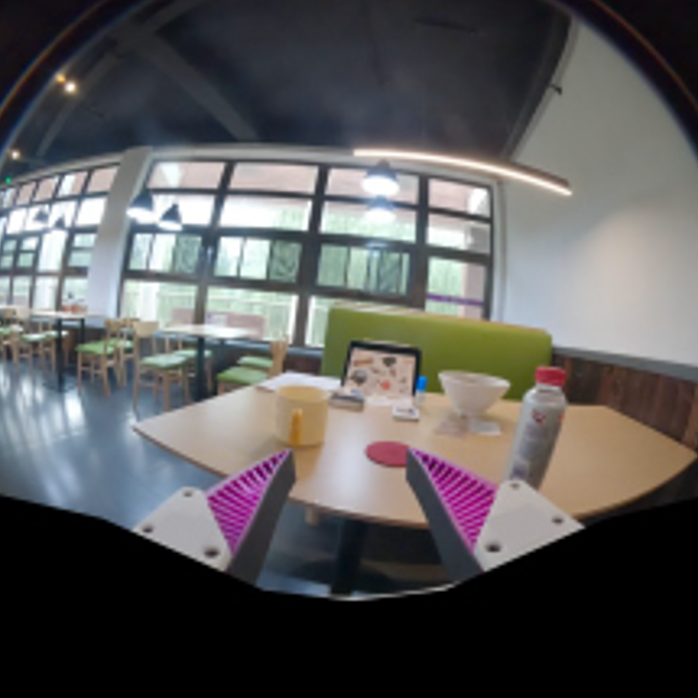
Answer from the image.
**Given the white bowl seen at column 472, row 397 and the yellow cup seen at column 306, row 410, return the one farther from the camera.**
Of the pair the white bowl seen at column 472, row 397 and the yellow cup seen at column 306, row 410, the one farther out is the white bowl.

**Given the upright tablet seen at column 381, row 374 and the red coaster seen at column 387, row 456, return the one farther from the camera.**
Of the pair the upright tablet seen at column 381, row 374 and the red coaster seen at column 387, row 456, the one farther out is the upright tablet.

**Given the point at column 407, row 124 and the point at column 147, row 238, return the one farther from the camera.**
Of the pair the point at column 407, row 124 and the point at column 147, row 238, the one farther out is the point at column 147, row 238.

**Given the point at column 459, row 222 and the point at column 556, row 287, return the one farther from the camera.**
Of the pair the point at column 459, row 222 and the point at column 556, row 287, the one farther out is the point at column 459, row 222.

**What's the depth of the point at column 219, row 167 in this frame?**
In camera coordinates, the point at column 219, row 167 has a depth of 2.84 m.

